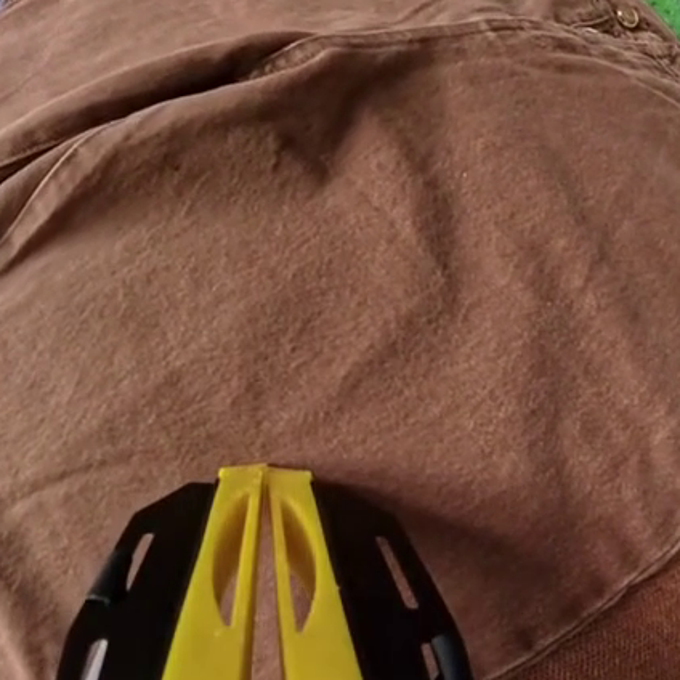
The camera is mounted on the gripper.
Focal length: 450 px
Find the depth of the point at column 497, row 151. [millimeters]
About 500 millimeters.
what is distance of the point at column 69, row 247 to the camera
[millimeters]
That's 452 millimeters.
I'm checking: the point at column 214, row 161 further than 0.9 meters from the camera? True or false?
False
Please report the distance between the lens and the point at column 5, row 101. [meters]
Estimated at 0.589 meters.
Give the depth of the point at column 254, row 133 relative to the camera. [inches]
Estimated at 18.0 inches.
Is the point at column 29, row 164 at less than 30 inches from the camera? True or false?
True
